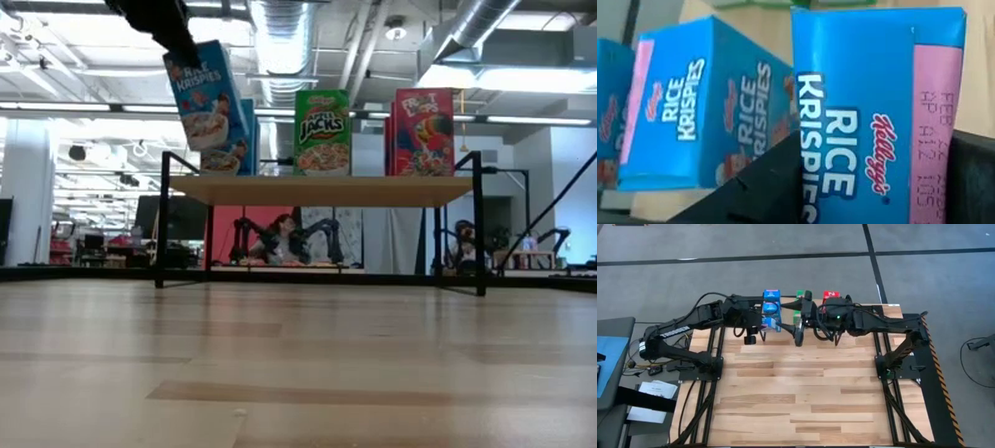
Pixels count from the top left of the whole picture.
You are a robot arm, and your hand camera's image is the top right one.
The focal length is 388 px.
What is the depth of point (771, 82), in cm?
20.4
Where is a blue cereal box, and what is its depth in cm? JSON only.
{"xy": [870, 148], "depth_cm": 8.6}
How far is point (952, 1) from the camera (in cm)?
41.9
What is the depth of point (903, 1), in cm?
44.2
